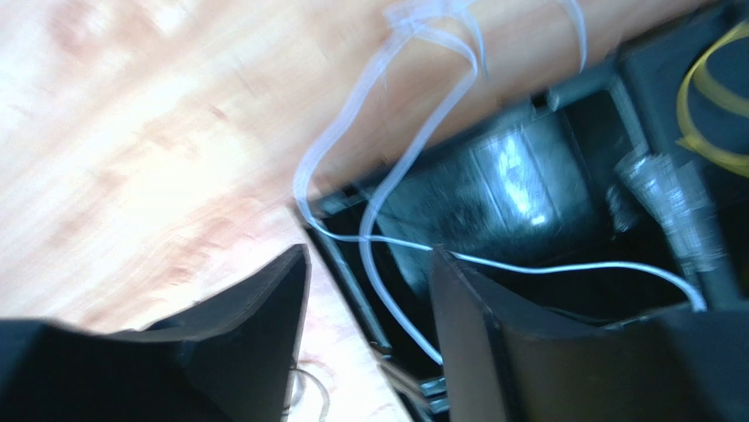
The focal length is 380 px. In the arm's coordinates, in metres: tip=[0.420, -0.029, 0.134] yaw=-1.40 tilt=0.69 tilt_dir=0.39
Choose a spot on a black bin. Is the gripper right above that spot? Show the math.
Black bin: pixel (528, 176)
Where the gripper would land: (399, 202)
Offset right in the image ≈ 0.079 m
Offset up in the image ≈ 0.019 m
Image right, in the arm's axes = (cos(yaw), sin(yaw)) = (cos(-1.40), sin(-1.40)) = (0.170, -0.985)
Image up, in the arm's axes = (-sin(yaw), cos(yaw)) = (0.985, 0.170)
Move = offset right × image right + offset up × image up = 0.079 × (0.170, -0.985) + 0.019 × (0.985, 0.170) = (0.032, -0.075) m
Goal = tip + move = (0.420, -0.029) + (0.032, -0.075) = (0.452, -0.104) m
Length of the move = √(0.032² + (-0.075)²) = 0.082 m
Lined up (within 0.02 m)? 0.082 ≥ 0.02, so no
